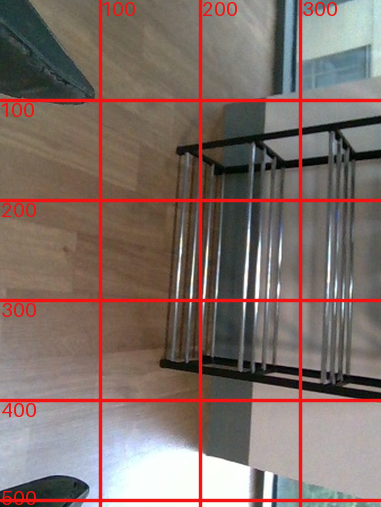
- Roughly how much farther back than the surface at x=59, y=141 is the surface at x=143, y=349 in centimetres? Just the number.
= 20.6
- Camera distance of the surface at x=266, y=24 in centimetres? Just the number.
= 160.0
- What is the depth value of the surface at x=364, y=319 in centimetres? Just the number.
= 104.6
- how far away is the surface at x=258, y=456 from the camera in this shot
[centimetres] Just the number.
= 113.9
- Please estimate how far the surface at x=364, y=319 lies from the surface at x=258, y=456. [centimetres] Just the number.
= 43.8
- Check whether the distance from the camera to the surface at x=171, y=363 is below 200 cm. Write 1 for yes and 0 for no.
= 1
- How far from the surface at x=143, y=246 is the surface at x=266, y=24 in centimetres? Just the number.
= 108.0
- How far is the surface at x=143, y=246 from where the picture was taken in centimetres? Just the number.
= 97.3
